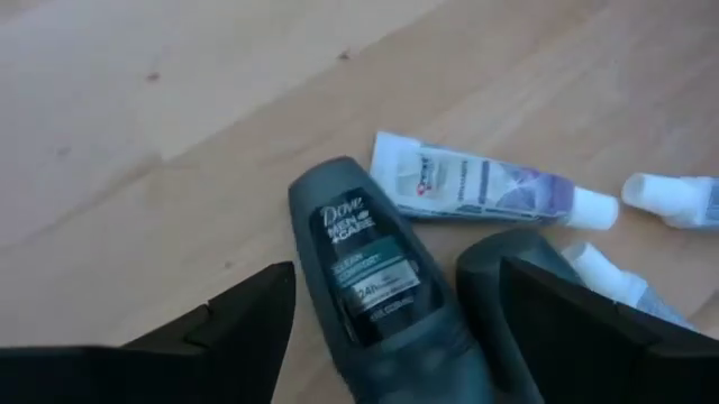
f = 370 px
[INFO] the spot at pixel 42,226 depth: 129 millimetres
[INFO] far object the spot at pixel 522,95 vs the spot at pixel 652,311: the spot at pixel 522,95
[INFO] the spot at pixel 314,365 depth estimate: 130 millimetres
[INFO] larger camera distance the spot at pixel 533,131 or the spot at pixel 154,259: the spot at pixel 533,131
